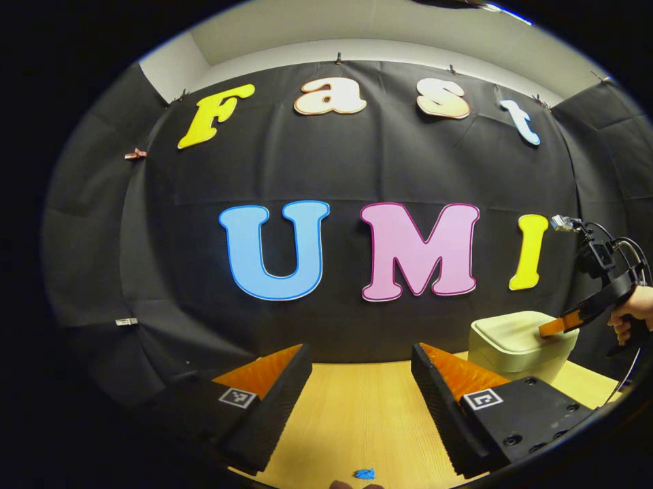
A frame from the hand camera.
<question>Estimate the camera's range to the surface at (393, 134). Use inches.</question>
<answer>Estimated at 22.6 in.</answer>
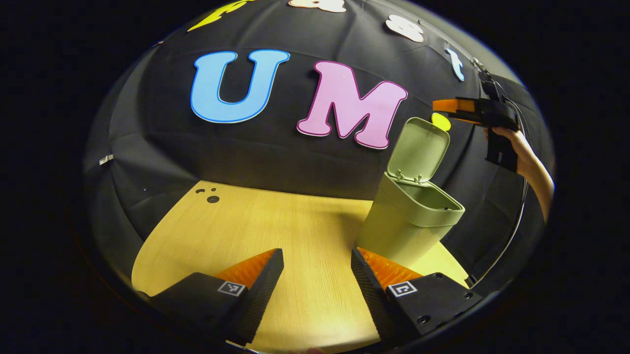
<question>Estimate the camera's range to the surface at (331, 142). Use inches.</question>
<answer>Estimated at 22.0 in.</answer>
